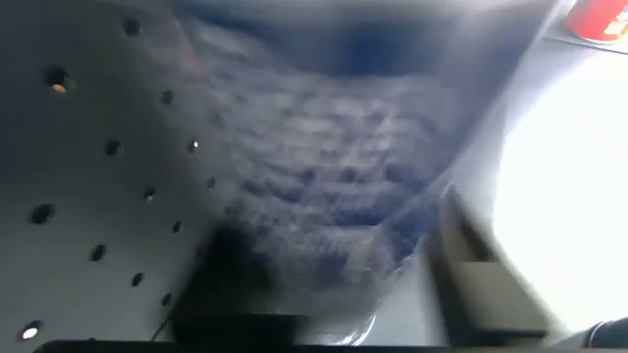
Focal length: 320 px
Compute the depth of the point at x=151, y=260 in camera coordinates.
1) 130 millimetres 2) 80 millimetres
1

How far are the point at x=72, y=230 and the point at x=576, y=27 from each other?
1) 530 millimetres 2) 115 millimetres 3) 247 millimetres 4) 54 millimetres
1

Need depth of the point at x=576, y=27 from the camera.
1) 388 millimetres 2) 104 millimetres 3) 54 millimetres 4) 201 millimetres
1

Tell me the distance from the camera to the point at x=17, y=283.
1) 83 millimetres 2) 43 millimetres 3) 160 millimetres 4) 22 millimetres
1

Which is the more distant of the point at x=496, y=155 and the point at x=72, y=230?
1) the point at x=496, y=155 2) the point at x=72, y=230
1

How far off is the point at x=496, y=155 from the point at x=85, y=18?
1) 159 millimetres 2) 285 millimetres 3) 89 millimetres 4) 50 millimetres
2

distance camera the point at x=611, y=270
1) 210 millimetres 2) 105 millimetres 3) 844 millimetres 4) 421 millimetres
1

